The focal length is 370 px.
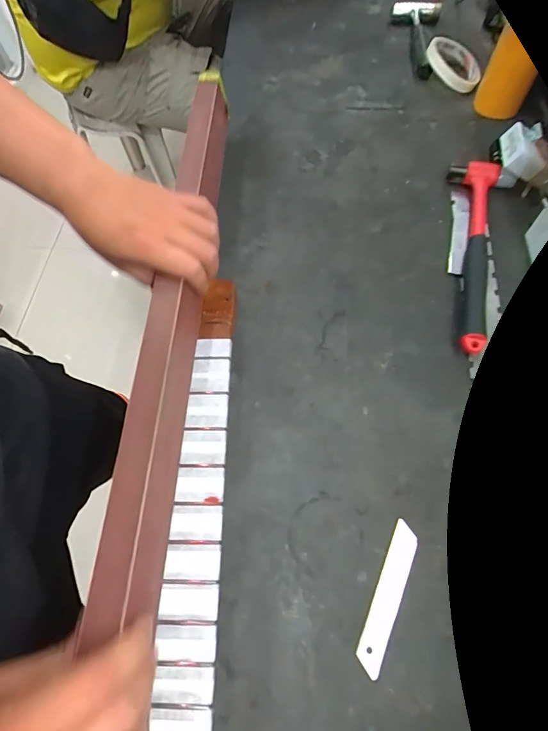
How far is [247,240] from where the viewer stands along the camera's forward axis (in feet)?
1.428

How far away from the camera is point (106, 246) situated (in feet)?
1.041

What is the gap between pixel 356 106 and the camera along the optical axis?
1.731 ft

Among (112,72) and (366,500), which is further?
(112,72)

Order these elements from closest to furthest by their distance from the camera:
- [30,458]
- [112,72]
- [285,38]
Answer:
[30,458]
[285,38]
[112,72]

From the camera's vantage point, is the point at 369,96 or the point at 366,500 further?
the point at 369,96

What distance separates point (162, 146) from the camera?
117.8 centimetres

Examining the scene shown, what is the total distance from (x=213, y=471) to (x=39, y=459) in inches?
8.54

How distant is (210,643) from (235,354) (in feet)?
0.765

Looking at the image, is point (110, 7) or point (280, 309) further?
point (110, 7)

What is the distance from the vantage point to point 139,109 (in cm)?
100.9

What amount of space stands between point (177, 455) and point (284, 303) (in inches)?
7.63

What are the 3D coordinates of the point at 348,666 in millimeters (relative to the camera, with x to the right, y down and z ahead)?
(54, 216, 269)

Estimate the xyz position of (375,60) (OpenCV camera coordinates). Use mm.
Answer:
(151, -454, 556)

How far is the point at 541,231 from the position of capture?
397 millimetres

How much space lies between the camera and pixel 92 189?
304 mm

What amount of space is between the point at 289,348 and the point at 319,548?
7.19 inches

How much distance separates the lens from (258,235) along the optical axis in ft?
1.435

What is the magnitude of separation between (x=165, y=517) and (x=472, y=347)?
307 mm

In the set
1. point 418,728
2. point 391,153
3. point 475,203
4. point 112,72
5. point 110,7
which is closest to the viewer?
point 418,728

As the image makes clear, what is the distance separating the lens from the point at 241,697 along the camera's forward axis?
0.261 meters

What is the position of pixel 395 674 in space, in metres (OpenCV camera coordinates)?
(0.087, 0.221, 0.266)

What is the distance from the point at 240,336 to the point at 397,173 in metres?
0.299
